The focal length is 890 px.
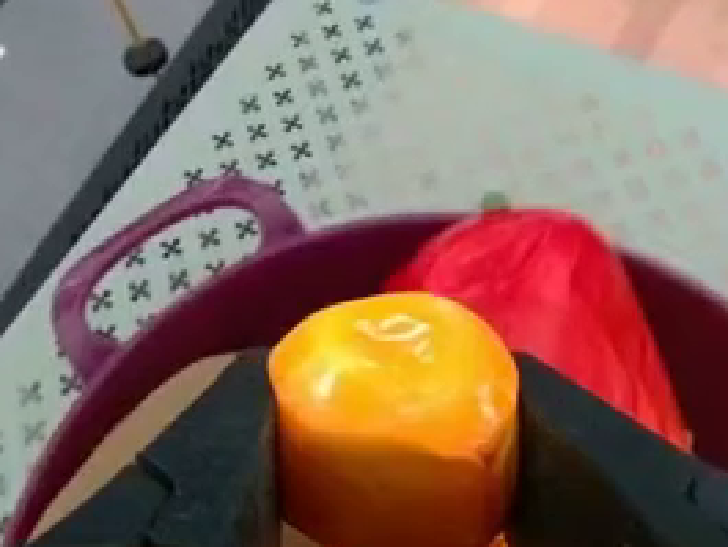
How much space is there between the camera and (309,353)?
0.308ft

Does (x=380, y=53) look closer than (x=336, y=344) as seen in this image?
No

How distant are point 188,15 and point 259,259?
1.569m

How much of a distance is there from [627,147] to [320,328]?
19.1 cm

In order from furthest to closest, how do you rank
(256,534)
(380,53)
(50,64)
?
(50,64) → (380,53) → (256,534)

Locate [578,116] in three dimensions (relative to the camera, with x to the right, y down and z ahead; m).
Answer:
(0.064, -0.047, 0.269)

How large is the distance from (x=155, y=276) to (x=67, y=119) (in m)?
1.384

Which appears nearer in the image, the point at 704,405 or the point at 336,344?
the point at 336,344

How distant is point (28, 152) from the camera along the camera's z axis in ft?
4.884

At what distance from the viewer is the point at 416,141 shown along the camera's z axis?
0.267m

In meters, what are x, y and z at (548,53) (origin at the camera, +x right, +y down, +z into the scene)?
(0.058, -0.070, 0.282)

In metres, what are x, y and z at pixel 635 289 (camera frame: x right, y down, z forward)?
(0.050, 0.003, 0.169)

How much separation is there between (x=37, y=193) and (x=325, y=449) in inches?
57.87

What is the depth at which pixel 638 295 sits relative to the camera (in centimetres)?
16.9

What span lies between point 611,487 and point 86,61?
165.1cm

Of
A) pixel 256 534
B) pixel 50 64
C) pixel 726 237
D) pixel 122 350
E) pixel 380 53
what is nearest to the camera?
pixel 256 534

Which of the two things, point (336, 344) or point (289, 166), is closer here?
point (336, 344)

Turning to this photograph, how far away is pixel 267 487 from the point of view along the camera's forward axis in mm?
78

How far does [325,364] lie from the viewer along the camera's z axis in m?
0.091

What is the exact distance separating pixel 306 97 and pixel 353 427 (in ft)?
0.661

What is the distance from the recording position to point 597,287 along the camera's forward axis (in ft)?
0.480

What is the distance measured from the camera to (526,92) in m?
0.275

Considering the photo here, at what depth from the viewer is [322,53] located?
28.5cm
